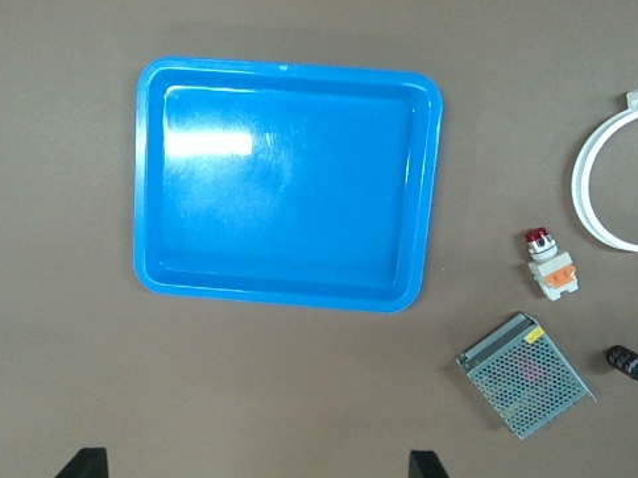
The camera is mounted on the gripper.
Seen from the wrist camera, is moving the capacitor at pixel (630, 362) toward the blue tray at pixel (284, 175) a move to the right or to the left?
left
Is the blue tray at pixel (284, 175) too wide for the jaws at an opening of 200 mm? Yes or no?
yes
Image-space vertical direction needed to move the capacitor onto the blue tray at pixel (284, 175): up or down?
up
